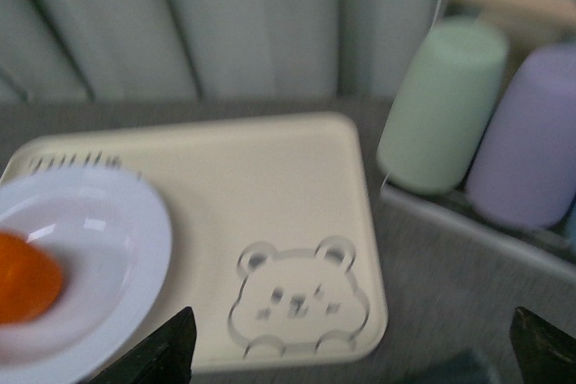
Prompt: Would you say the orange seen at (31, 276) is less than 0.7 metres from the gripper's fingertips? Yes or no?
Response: yes

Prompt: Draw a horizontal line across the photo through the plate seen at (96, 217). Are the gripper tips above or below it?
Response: below

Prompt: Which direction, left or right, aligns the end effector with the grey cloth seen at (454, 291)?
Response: right

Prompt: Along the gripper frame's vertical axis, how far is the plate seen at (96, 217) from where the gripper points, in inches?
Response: down by 4

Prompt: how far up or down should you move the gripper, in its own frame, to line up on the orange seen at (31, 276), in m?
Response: down by 0.11

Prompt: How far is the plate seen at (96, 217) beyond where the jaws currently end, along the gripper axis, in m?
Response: 0.27

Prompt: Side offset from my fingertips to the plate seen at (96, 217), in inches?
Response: left by 9

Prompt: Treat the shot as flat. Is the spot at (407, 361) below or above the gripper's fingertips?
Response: below

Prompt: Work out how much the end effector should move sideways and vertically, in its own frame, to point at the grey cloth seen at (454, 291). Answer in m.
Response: right by 0.11; down by 0.14

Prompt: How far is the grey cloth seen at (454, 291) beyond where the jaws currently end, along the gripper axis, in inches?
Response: 7

